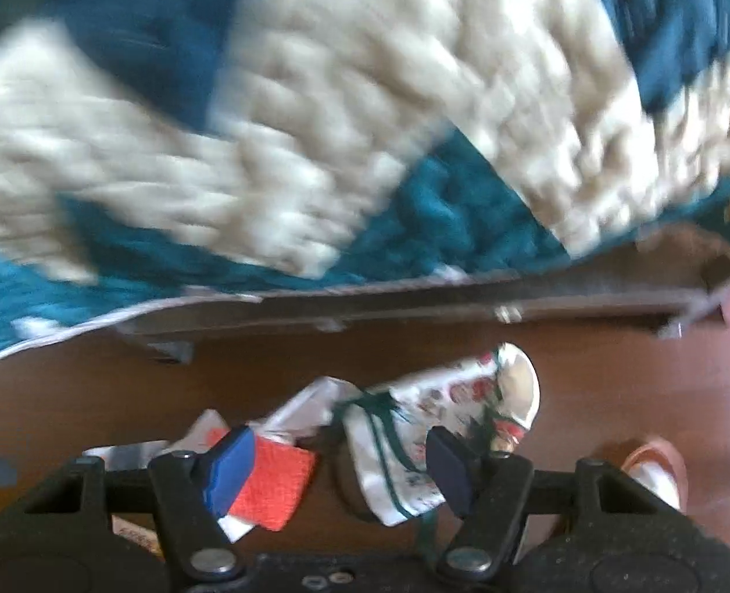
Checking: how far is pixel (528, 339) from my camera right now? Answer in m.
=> Maybe 0.411 m.
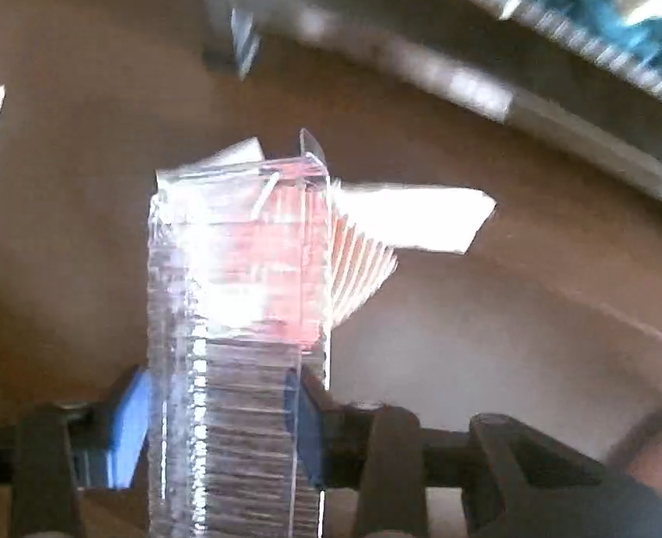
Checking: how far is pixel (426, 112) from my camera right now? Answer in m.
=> Maybe 0.434 m.
